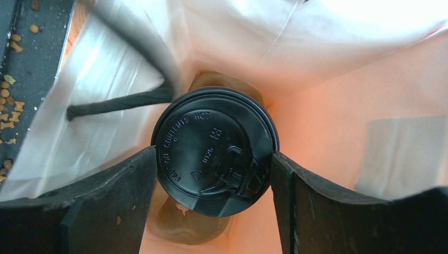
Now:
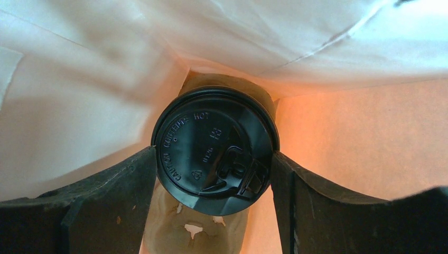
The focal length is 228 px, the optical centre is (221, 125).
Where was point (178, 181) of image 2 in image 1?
moved
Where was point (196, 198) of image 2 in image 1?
moved
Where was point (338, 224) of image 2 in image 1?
on the gripper
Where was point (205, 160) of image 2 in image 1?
moved
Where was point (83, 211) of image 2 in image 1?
on the gripper
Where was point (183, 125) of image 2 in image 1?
moved
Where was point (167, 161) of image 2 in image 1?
moved
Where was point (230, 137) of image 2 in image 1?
moved
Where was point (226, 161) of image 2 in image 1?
moved
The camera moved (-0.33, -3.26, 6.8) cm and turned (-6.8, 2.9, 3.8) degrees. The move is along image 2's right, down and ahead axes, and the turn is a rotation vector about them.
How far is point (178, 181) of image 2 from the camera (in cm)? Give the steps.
Same point in image 1: it moved, so can't triangulate
Depth by eye: about 14.6 cm
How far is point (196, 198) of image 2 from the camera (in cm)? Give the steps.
Same point in image 1: it moved, so can't triangulate
Depth by eye: about 14.7 cm
